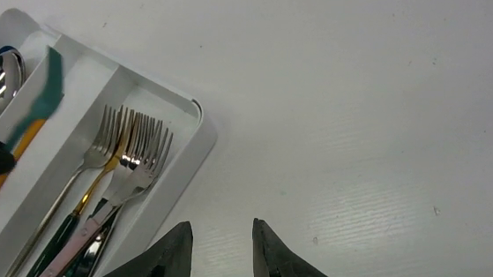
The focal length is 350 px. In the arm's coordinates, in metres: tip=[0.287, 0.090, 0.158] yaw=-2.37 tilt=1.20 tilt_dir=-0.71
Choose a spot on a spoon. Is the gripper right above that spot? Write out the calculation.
Spoon: pixel (7, 72)
Going straight down, the gripper lands at: (267, 261)
Gap right in the picture ≈ -0.247 m
Gap up in the picture ≈ 0.188 m
Picture right, in the arm's axes = (cos(yaw), sin(yaw)) = (cos(-2.37), sin(-2.37)) = (-0.717, -0.697)
Picture up, in the arm's axes = (-sin(yaw), cos(yaw)) = (0.697, -0.717)
Move = gap right × picture right + gap up × picture up = -0.247 × (-0.717, -0.697) + 0.188 × (0.697, -0.717) = (0.308, 0.037) m
Goal = tip + move = (0.287, 0.090) + (0.308, 0.037) = (0.595, 0.127) m
Distance to move = √(0.308² + 0.037²) = 0.310 m
Lined up (within 0.02 m)? 0.310 ≥ 0.02, so no
